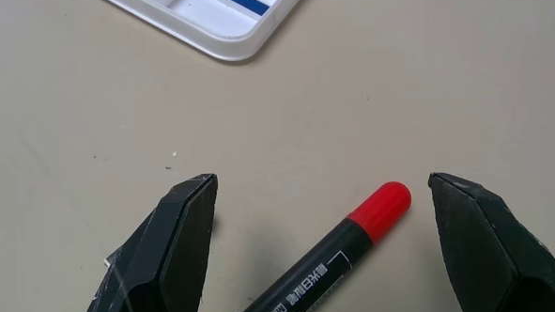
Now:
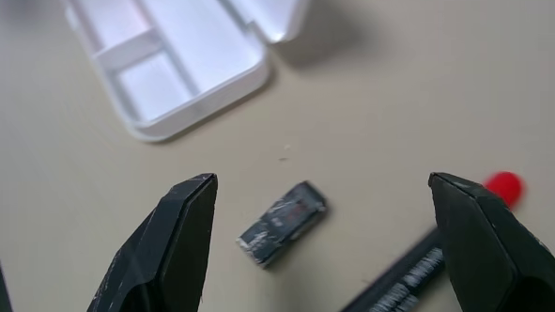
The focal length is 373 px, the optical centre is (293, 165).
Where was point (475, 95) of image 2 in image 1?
[374, 105]
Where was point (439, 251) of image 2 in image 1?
[323, 268]
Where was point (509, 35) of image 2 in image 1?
[411, 46]
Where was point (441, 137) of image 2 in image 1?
[338, 148]
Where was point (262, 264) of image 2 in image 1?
hidden
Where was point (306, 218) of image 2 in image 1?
hidden
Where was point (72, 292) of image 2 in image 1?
out of view
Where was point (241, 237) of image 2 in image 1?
[112, 256]
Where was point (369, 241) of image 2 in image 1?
[256, 257]
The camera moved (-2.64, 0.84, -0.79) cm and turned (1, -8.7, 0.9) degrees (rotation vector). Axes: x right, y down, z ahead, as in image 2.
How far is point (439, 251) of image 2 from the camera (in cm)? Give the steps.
In image 1: (323, 268)
Lens distortion: small
With the camera's turn undone = (323, 268) rotated by (-1, 8.7, -0.9) degrees = (383, 277)
Shift in x = 383 - 439 = -56 px
Pixels from centre = 383 - 293 = 90 px
Depth = (focal length * move right - pixels from centre * move ahead) / shift = (373 * (-2.64) - 90 * (-0.79)) / (-56) = (-984.72 - (-71.1)) / (-56) = -913.62 / (-56) = 16.3 cm
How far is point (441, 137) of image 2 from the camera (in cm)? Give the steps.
In image 1: (338, 148)
Lens distortion: small
With the camera's turn undone = (338, 148) rotated by (-1, 8.7, -0.9) degrees = (397, 153)
Shift in x = 397 - 441 = -44 px
Pixels from centre = 397 - 293 = 104 px
Depth = (focal length * move right - pixels from centre * move ahead) / shift = (373 * (-2.64) - 104 * (-0.79)) / (-44) = (-984.72 - (-82.16)) / (-44) = -902.56 / (-44) = 20.5 cm
